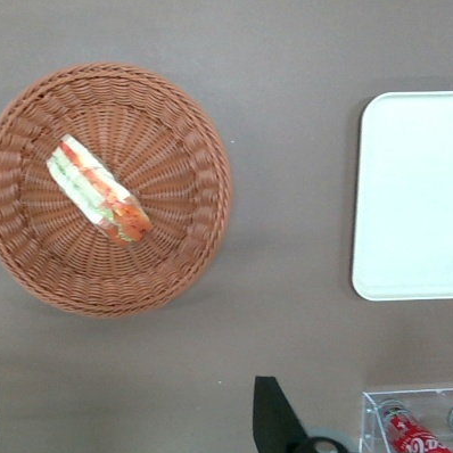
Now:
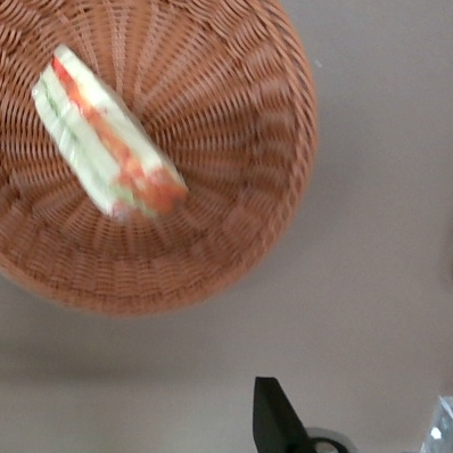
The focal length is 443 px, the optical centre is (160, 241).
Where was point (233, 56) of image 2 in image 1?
[177, 138]
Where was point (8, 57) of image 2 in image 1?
[32, 143]
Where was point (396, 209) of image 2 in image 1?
[299, 237]
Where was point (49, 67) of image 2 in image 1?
[58, 148]
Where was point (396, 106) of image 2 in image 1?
[286, 166]
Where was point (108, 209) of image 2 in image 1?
[97, 223]
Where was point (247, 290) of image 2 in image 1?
[201, 303]
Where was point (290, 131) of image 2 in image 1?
[215, 182]
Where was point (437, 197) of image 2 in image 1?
[326, 227]
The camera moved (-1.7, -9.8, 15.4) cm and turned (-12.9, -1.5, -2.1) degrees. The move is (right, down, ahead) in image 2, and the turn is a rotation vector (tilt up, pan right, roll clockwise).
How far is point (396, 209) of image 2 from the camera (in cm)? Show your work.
In image 1: (299, 237)
Lens distortion: small
Without the rotation = (299, 237) rotated by (12.9, 1.5, 2.1) degrees = (318, 140)
Shift in x = 318 - 396 = -78 px
Pixels from centre = 318 - 160 = 158 px
Depth = (focal length × move right - pixels from centre × move ahead) / shift = (443 × (-1.7) - 158 × 15.4) / (-78) = (-753.1 - 2433.2) / (-78) = -3186.3 / (-78) = 40.9 cm
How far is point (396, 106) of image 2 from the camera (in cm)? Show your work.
In image 1: (286, 166)
Lens distortion: small
Without the rotation = (286, 166) rotated by (12.9, 1.5, 2.1) degrees = (312, 62)
Shift in x = 312 - 396 = -84 px
Pixels from centre = 312 - 160 = 152 px
Depth = (focal length × move right - pixels from centre × move ahead) / shift = (443 × (-1.7) - 152 × 15.4) / (-84) = (-753.1 - 2340.8) / (-84) = -3093.9 / (-84) = 36.8 cm
